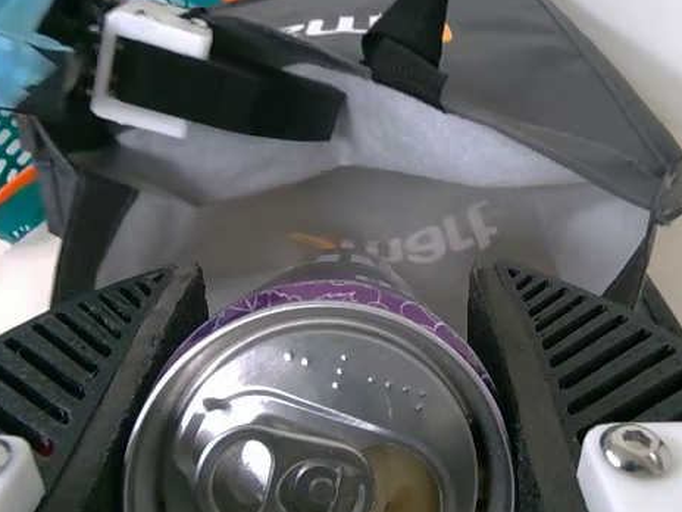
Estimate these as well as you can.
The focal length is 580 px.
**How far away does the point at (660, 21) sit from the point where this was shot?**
The point at (660, 21) sits about 396 millimeters away.

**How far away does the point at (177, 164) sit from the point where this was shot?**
The point at (177, 164) sits about 255 millimeters away.

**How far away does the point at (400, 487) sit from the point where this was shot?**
The point at (400, 487) sits about 80 millimeters away.

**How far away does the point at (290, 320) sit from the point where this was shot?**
The point at (290, 320) sits about 85 millimeters away.

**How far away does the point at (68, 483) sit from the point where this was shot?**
The point at (68, 483) sits about 70 millimeters away.

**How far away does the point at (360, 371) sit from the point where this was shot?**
The point at (360, 371) sits about 82 millimeters away.

